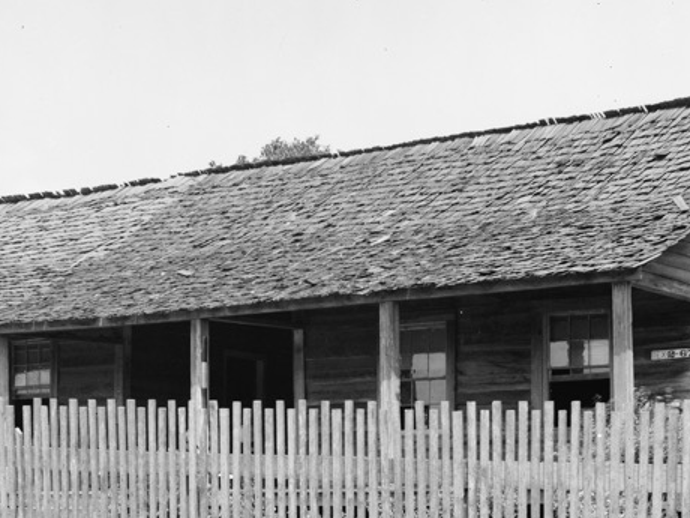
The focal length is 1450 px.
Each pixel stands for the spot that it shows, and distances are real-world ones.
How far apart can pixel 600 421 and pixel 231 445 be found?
4268 mm

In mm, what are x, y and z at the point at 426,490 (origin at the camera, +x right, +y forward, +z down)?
(778, 13754, 2199)

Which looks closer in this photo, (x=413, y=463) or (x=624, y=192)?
(x=413, y=463)

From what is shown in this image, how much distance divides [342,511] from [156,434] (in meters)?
2.57

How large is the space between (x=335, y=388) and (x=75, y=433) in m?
4.84

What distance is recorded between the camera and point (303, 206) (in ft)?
70.2

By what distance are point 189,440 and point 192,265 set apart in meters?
4.85

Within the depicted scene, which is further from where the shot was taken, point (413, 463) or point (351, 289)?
point (351, 289)

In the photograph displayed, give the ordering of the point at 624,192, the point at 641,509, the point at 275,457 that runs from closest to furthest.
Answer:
the point at 641,509 → the point at 275,457 → the point at 624,192

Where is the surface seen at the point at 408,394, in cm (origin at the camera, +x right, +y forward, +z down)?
(85, 1936, 181)

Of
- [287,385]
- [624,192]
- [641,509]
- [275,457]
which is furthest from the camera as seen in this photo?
[287,385]

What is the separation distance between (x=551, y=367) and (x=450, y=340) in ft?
4.96

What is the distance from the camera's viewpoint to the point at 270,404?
22309 millimetres

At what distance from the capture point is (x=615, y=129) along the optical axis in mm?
20119

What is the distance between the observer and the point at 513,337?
1846 cm

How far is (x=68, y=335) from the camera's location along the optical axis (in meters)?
22.7

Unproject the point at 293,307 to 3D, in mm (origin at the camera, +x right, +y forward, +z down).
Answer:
(-613, 17234, 572)

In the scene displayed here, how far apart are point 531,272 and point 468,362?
3828 millimetres

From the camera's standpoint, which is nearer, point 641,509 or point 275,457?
point 641,509

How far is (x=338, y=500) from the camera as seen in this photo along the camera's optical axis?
14181 millimetres

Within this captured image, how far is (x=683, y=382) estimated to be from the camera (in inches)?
687

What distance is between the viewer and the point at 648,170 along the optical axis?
18.1m

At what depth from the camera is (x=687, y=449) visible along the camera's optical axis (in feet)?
40.2
